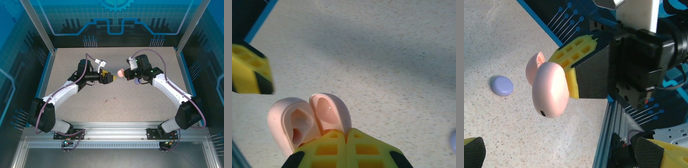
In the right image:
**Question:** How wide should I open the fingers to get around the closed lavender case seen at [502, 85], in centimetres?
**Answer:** 4.8 centimeters

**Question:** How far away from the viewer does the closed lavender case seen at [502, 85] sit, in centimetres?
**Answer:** 35.3 centimeters

